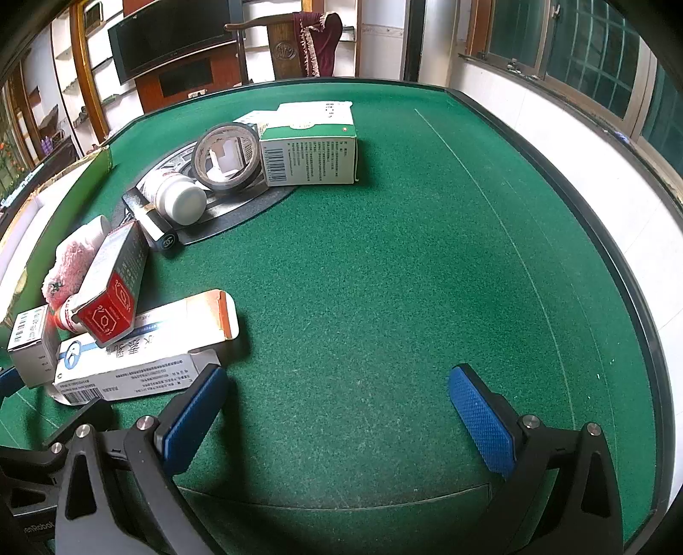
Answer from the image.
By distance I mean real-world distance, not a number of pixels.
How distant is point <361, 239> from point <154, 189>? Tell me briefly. 7 inches or so.
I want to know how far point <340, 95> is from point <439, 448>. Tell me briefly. Around 21 inches, point to point.
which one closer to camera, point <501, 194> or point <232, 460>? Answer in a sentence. That's point <232, 460>.
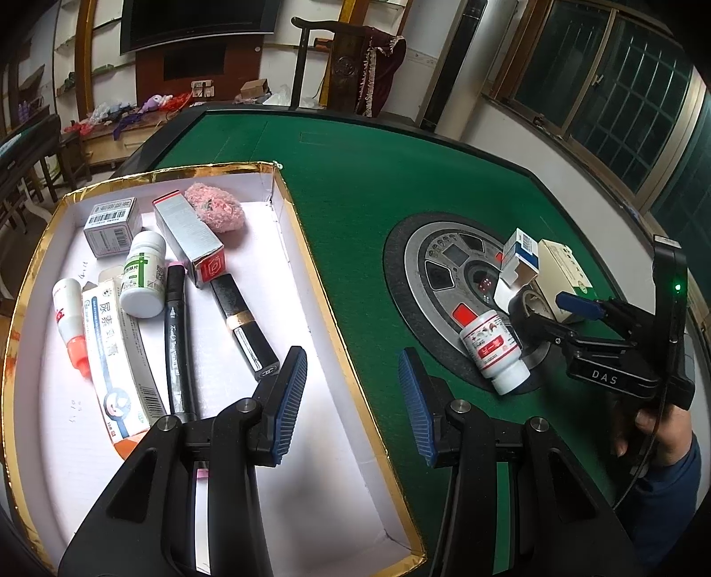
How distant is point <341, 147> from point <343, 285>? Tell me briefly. 11 inches or so.
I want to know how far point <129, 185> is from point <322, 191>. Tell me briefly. Around 8 inches, point to point.
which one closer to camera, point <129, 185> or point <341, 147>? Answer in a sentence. That's point <129, 185>.
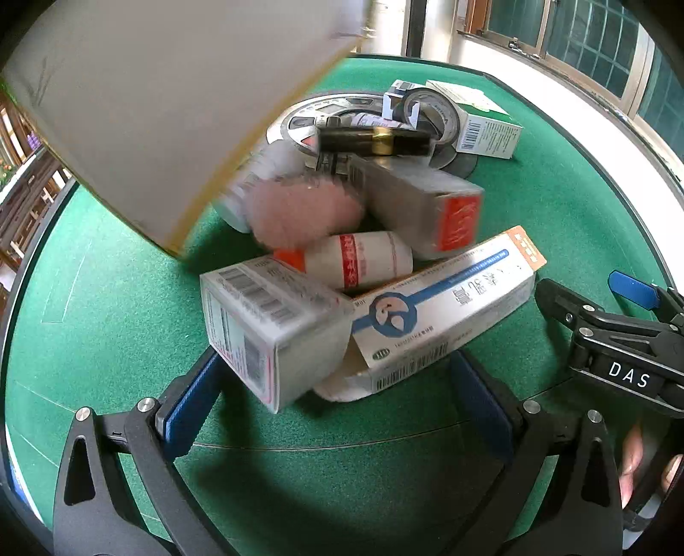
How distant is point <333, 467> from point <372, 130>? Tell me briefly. 6 inches or so.
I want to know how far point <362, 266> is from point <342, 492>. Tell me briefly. Around 4 inches, point to point.
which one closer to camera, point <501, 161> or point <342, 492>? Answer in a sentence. That's point <342, 492>.
